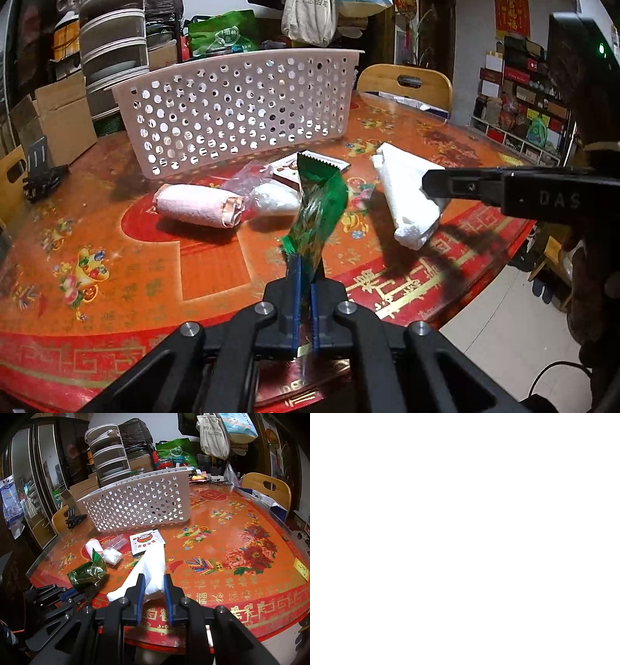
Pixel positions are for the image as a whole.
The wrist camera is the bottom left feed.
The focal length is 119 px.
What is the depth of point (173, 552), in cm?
20.8
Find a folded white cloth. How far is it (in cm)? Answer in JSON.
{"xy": [151, 568], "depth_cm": 13.0}
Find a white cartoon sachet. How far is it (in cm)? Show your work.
Position in the image: (145, 541)
Edges: (130, 546), (160, 534)
Span in the image = sqrt((160 - 130)^2 + (546 - 534)^2) = 32 px
Actual span: about 6.6 cm
Distance from the camera = focal length * actual span / span in the image = 119 * 6.6 / 32 = 24.5 cm
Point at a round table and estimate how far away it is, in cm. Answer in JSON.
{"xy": [232, 548], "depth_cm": 17.8}
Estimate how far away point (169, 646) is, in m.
0.097
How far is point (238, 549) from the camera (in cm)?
17.3
